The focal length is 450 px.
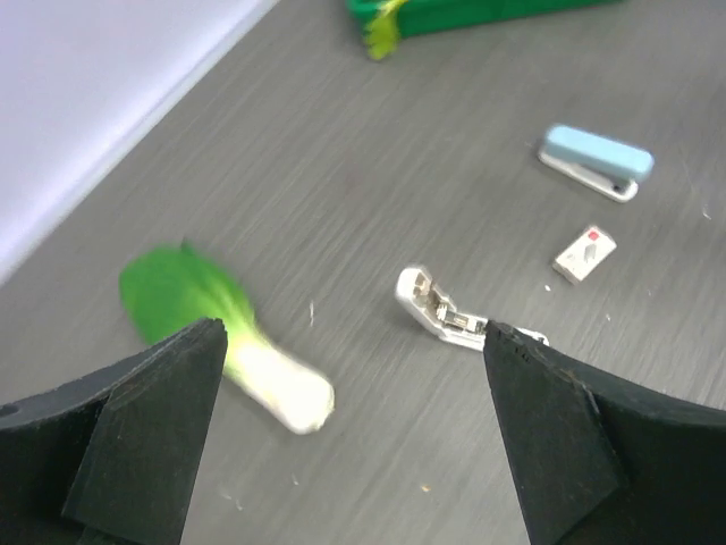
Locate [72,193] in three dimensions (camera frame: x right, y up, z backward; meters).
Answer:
(-0.362, 0.101, -0.546)

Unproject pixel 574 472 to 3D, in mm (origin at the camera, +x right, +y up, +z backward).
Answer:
(42, -40, -88)

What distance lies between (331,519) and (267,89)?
50.1cm

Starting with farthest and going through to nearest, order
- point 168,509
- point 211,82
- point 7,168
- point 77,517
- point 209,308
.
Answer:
point 211,82 > point 7,168 > point 209,308 > point 168,509 > point 77,517

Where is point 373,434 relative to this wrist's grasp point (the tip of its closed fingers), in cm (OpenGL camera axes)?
(1.2, -13.0, -26.4)

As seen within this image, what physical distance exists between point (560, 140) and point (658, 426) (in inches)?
18.05

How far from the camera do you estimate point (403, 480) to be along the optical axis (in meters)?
0.397

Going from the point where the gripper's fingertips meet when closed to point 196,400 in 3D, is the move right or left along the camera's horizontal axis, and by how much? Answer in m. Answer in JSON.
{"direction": "left", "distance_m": 0.043}

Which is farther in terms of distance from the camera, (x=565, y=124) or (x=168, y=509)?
(x=565, y=124)

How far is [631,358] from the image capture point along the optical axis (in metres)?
0.415

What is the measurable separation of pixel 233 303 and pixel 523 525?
0.322 metres

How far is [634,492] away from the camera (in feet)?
0.227

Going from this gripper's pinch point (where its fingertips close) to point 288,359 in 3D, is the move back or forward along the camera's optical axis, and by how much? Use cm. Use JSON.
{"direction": "forward", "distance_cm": 25.8}

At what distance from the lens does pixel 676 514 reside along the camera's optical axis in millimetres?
64

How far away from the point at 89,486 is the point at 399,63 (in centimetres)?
58.8

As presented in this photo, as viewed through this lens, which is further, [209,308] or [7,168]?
[7,168]

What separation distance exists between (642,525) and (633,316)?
418 millimetres

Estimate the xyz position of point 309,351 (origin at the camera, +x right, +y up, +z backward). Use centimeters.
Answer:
(-5.5, -7.7, -44.7)

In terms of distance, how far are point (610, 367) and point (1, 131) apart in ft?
2.176

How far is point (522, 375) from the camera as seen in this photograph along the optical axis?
11.6cm

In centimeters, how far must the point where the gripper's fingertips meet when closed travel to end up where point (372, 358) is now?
29.6

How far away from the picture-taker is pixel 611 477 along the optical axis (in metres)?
0.075

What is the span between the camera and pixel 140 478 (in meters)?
0.091

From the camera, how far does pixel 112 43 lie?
513 millimetres

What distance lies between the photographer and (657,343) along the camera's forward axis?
41.7 cm

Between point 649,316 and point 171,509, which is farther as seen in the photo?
point 649,316

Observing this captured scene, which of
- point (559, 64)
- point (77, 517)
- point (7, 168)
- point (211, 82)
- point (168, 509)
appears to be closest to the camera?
point (77, 517)
